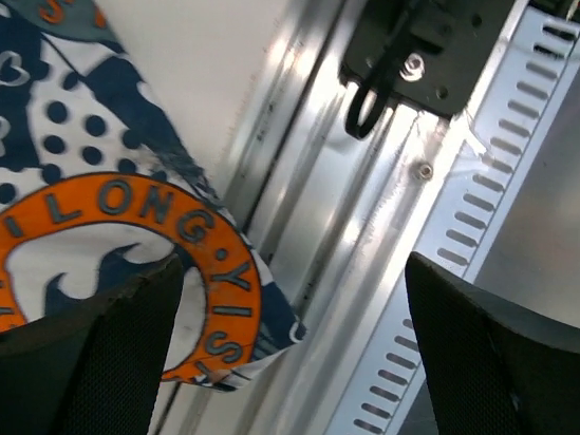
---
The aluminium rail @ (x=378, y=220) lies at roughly twenty-three centimetres from the camera.
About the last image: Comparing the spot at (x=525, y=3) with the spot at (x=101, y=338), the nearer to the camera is the spot at (x=101, y=338).
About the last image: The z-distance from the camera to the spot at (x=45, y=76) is twenty-two centimetres.
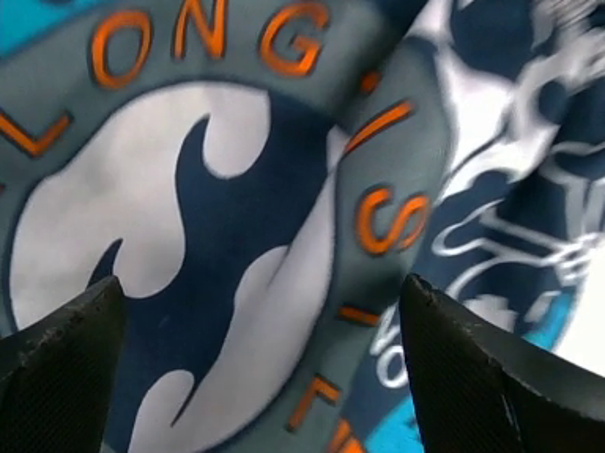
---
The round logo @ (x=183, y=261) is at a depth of sixteen centimetres.
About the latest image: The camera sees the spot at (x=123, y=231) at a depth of sixteen centimetres.
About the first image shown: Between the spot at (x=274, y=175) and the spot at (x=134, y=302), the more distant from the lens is the spot at (x=274, y=175).
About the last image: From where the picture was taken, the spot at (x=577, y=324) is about twenty-three centimetres away.
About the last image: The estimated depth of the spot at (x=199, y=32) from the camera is fifteen centimetres.
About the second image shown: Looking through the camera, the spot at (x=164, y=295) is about sixteen centimetres away.
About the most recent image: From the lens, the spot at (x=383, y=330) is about fifteen centimetres away.
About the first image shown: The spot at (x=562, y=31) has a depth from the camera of twenty-one centimetres.
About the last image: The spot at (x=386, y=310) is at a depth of fifteen centimetres.
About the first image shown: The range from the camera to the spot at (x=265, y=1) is twenty-two centimetres.
